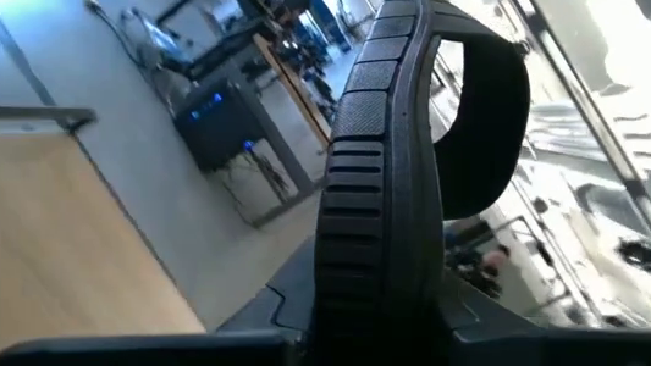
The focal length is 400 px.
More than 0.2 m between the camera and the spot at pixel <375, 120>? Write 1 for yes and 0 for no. 0
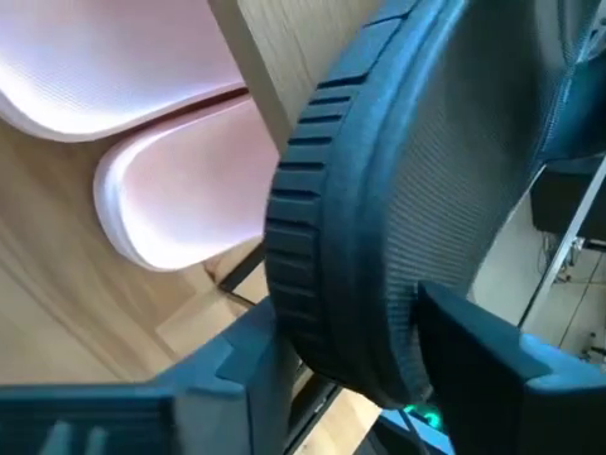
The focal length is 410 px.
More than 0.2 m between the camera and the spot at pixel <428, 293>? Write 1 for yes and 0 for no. 0
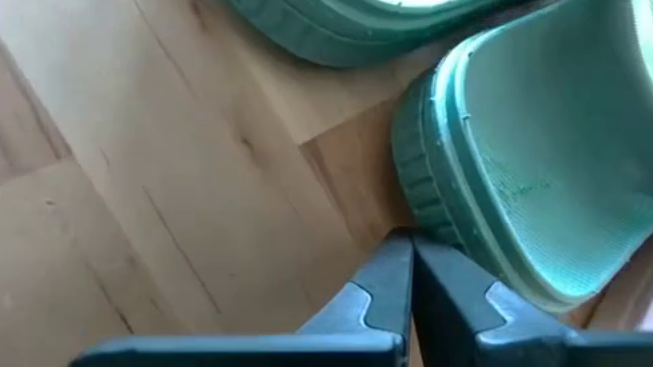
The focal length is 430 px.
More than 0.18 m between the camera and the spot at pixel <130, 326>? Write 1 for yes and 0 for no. 0
